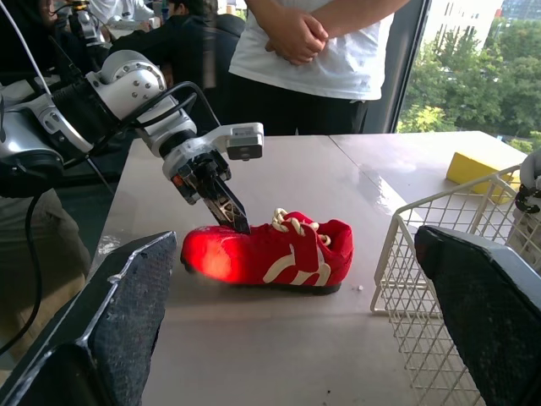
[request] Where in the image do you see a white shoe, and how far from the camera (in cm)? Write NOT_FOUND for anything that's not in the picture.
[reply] NOT_FOUND
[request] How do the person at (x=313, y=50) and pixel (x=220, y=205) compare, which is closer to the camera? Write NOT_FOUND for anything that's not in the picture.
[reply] Pixel (x=220, y=205), I think.
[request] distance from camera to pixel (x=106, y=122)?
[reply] Depth: 32.0 cm.
